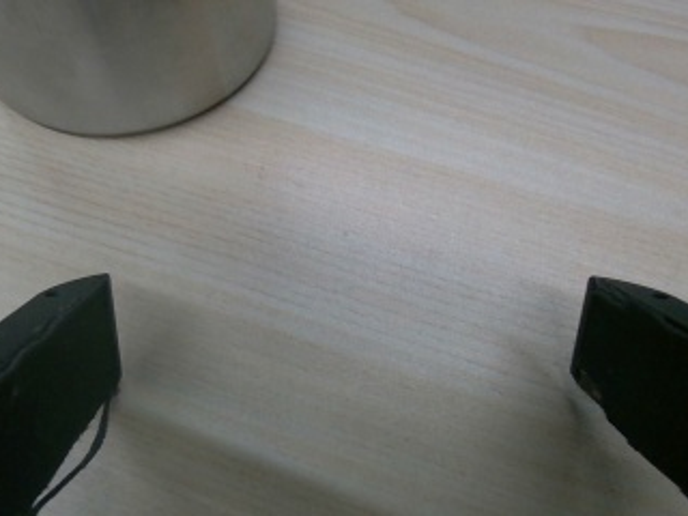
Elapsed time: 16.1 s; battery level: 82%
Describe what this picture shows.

A smooth, rounded metal object sits at the top left of a pale wood-grain surface, with two dark gripper fingers at the left and right edges and a thin dark cord by the left one.

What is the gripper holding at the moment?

Nothing between its fingers.

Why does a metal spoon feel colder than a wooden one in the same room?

Metal conducts heat away from your hand faster than wood does.

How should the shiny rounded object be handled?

Grip it gently but firmly around its sides, since smooth metal can slip.

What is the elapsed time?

The elapsed time is 16.1 s.

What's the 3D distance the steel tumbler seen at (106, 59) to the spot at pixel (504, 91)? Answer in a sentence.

The distance separating the steel tumbler seen at (106, 59) and the spot at pixel (504, 91) is roughly 0.112 meters.

